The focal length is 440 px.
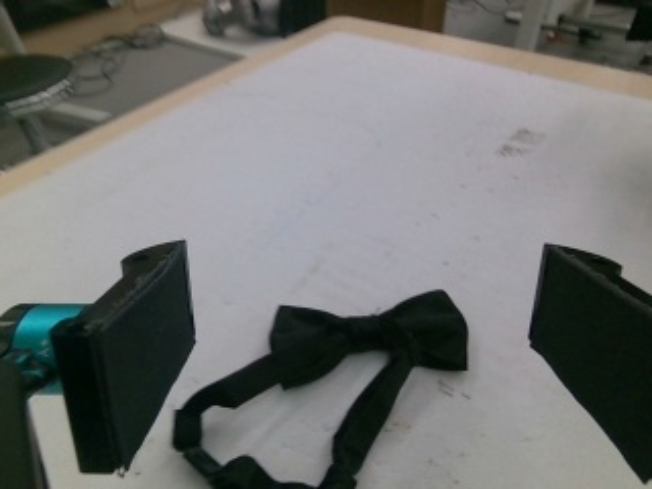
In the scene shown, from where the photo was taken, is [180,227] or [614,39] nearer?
[180,227]

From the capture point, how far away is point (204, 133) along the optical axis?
395 millimetres

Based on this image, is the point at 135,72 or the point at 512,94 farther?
the point at 135,72

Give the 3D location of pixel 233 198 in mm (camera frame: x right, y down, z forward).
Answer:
(-69, -34, 325)

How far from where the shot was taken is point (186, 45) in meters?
2.407

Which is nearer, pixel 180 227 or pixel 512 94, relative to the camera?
pixel 180 227

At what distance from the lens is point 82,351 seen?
61 mm

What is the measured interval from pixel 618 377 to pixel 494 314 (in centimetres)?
17.4

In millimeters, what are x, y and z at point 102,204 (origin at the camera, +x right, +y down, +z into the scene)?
(-165, -29, 323)

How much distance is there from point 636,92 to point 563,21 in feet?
6.934

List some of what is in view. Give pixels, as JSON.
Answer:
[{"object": "bow tie", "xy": [365, 341]}]

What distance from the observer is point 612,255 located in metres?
0.274

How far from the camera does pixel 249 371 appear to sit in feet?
0.634

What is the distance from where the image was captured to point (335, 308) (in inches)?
9.81

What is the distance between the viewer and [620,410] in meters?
0.076

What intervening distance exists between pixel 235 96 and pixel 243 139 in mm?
87

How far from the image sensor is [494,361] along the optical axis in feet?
0.733

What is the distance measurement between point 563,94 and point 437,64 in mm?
135
